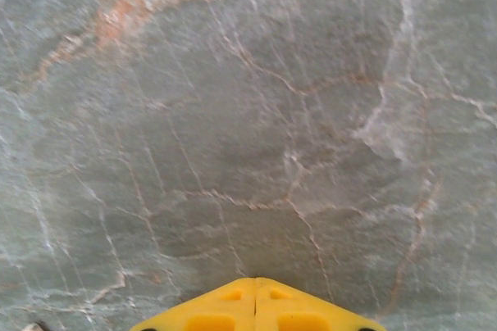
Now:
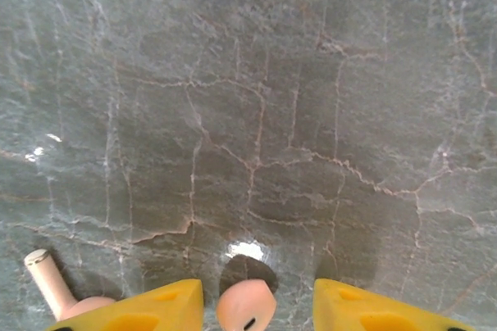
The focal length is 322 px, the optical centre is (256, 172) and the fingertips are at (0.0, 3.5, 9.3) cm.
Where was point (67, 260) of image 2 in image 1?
[54, 328]
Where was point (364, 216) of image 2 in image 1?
[255, 234]
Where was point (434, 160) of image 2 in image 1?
[288, 166]
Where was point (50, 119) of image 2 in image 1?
[2, 223]
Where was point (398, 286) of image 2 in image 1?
[325, 292]
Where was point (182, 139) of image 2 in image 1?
[88, 211]
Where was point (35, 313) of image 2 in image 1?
out of view
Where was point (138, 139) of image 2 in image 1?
[61, 220]
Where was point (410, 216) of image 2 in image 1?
[296, 223]
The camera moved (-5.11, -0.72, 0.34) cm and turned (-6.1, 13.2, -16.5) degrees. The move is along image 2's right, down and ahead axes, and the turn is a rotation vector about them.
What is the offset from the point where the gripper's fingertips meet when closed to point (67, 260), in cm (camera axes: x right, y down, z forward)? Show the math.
Same point in image 1: (54, 328)
Lens distortion: small
Corrected for the turn = (54, 328) rotated by (6.1, -13.2, 16.5) degrees = (-98, 231)
Shift in x = -98 − 67 = -165 px
Pixels from centre = -98 − 256 = -354 px
Depth = (focal length × move right − pixels from centre × move ahead) / shift = (322 × (-5.11) − (-354) × 0.34) / (-165) = (-1645.42 − (-120.36)) / (-165) = -1525.06 / (-165) = 9.2 cm
Right of the camera = (x − centre x) × depth / focal length = (67 − 256) × 9.2 / 322 = -5.4 cm
Down from the camera = (y − centre y) × depth / focal length = (260 − 172) × 9.2 / 322 = 2.5 cm
From the fingertips = (right, down, depth) − fingertips = (-5.4, 2.5, 9.2) − (0.0, 3.5, 9.3) = (-5.4, -1.0, -0.1) cm
Between the fingers? no
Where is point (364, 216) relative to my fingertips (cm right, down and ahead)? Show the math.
Same point in image 1: (255, 234)
Lens distortion: small
Corrected for the turn = (255, 234) rotated by (6.1, -13.2, 16.5) degrees = (168, 187)
Shift in x = 168 − 364 = -196 px
Pixels from centre = 168 − 256 = -88 px
Depth = (focal length × move right − pixels from centre × move ahead) / shift = (322 × (-5.11) − (-88) × 0.34) / (-196) = (-1645.42 − (-29.92)) / (-196) = -1615.5 / (-196) = 8.2 cm
Right of the camera = (x − centre x) × depth / focal length = (364 − 256) × 8.2 / 322 = 2.8 cm
Down from the camera = (y − centre y) × depth / focal length = (216 − 172) × 8.2 / 322 = 1.1 cm
From the fingertips = (right, down, depth) − fingertips = (2.8, 1.1, 8.2) − (0.0, 3.5, 9.3) = (2.8, -2.4, -1.1) cm
Between the fingers? no
